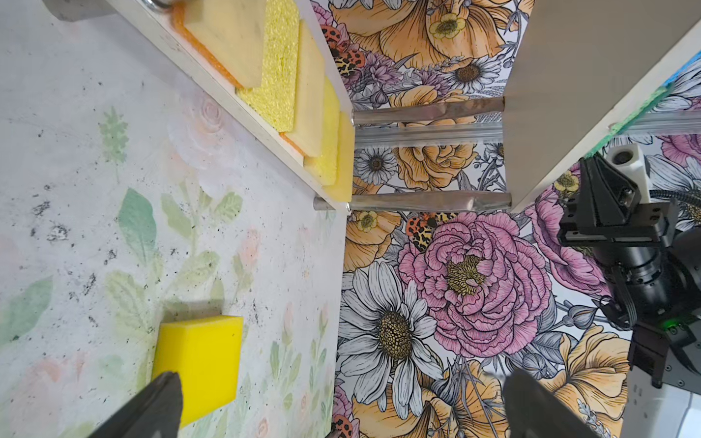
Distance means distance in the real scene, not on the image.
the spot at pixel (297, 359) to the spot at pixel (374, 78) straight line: 598 mm
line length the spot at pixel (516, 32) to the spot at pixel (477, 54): 81 mm
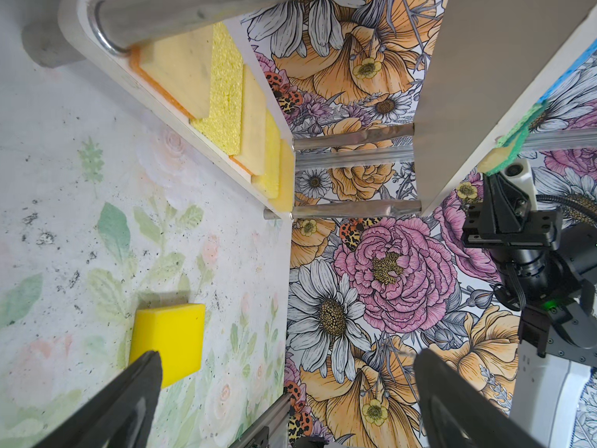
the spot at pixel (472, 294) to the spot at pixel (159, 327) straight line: 821 mm
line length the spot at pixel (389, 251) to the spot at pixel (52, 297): 814 mm
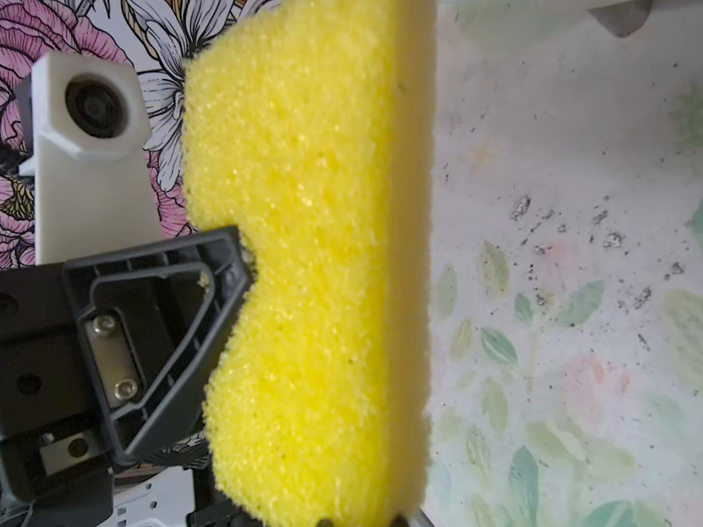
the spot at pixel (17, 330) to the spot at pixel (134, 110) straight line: 89 mm
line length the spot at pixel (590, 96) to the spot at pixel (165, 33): 468 mm
